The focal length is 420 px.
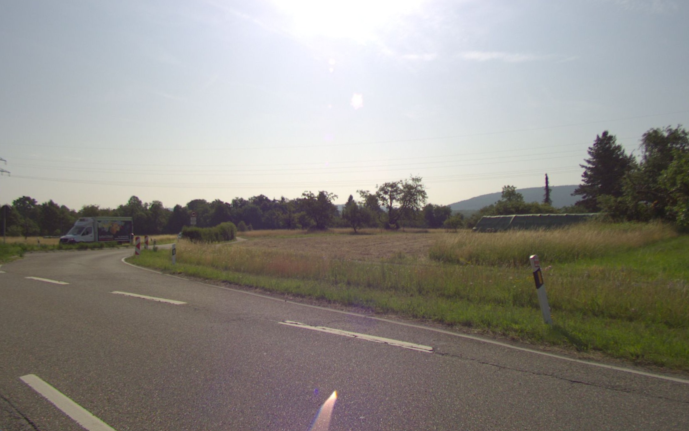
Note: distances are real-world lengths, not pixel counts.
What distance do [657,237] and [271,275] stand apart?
2411 cm

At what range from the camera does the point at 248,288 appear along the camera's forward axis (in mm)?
10906

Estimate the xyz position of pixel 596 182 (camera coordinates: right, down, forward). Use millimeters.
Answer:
(45493, -5721, 78462)

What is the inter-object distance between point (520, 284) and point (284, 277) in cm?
695

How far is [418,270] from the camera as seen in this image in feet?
39.1

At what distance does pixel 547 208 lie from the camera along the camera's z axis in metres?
78.8

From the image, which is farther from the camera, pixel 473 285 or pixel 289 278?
pixel 289 278

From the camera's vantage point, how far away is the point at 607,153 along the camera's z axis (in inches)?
3104

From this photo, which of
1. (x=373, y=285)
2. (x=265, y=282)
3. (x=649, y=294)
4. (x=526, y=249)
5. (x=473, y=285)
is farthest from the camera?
(x=526, y=249)

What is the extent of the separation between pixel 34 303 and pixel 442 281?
344 inches

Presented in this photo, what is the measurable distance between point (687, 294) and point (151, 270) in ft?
55.2

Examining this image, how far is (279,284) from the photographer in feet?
35.0

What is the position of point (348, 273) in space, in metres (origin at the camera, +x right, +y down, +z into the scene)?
(0.11, 1.55, 11.56)

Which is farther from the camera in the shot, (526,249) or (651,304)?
(526,249)

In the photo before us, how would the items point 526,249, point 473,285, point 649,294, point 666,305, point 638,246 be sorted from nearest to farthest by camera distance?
point 666,305
point 649,294
point 473,285
point 526,249
point 638,246

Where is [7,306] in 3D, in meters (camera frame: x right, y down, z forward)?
(-6.64, 1.74, 7.80)

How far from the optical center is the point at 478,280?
10494mm

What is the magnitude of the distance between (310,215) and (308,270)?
58106 mm

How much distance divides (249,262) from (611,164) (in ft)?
266

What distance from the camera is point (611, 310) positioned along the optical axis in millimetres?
7036

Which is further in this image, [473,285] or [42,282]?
[42,282]

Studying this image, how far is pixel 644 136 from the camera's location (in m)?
34.4

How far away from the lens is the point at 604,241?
2022 centimetres
